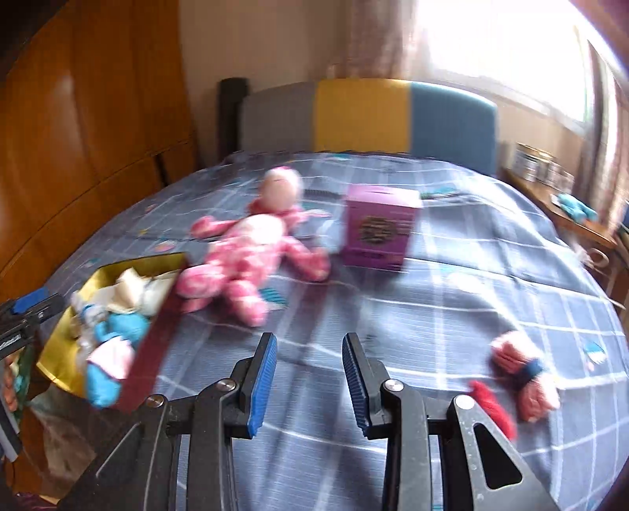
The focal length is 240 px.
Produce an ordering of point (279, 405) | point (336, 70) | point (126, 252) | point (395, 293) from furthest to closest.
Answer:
point (336, 70)
point (126, 252)
point (395, 293)
point (279, 405)

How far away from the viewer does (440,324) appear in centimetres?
28.6

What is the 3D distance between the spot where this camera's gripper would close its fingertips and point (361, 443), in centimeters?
14.2

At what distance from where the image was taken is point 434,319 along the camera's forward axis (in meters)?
0.292

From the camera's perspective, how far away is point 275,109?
863 mm

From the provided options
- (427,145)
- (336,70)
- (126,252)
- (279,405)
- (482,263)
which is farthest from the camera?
(336,70)

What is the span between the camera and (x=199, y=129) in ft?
4.035

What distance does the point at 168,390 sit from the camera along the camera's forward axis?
0.235m

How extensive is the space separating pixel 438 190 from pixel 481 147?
0.444m

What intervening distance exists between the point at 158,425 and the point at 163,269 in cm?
39.7

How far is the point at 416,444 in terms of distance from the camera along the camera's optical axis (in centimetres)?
4.9

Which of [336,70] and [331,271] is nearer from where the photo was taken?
[331,271]

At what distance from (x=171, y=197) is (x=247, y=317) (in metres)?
0.729

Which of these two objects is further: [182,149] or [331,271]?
[182,149]

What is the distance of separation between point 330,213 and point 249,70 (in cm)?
108.7

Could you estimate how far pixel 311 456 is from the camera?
0.177m

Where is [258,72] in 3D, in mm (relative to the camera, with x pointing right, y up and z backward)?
(-270, 1063, -921)

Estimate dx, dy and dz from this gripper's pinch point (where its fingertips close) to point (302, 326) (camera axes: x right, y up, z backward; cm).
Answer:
(-1.0, -2.9, -16.9)

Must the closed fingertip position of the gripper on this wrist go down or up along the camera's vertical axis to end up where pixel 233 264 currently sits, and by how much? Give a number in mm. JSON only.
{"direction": "up", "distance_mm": 49}

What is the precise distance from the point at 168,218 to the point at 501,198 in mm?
950

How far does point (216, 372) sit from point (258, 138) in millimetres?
1012

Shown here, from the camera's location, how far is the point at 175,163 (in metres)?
1.152

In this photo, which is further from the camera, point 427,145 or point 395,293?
point 427,145

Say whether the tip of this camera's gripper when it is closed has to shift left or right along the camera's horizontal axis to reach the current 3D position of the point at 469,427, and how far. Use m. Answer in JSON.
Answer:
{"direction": "right", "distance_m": 0.048}

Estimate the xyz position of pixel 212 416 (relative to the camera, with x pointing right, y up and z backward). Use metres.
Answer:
(-0.030, -0.044, -0.061)

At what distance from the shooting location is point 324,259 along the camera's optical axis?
346 mm

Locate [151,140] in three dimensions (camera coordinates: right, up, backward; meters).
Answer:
(-0.847, 0.723, -0.947)
